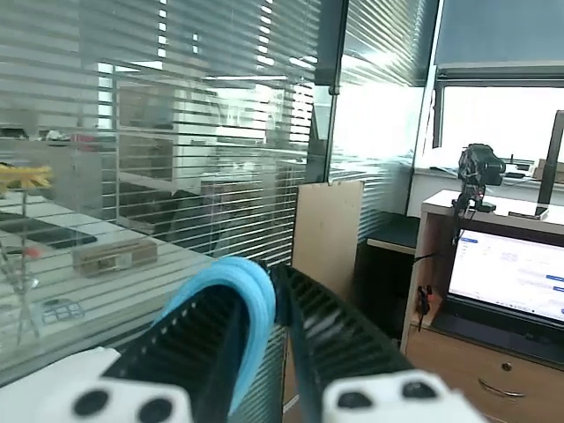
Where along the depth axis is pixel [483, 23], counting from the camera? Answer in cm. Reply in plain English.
The camera is 201.0 cm from pixel [483, 23].
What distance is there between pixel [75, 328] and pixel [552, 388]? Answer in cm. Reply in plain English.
Best guess: 124.9 cm.
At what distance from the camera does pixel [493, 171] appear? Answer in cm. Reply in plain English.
Depth: 112.3 cm.
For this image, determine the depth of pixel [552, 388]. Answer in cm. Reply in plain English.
113.6 cm or so.
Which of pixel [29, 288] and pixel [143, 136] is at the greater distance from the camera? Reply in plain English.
Pixel [143, 136] is farther.
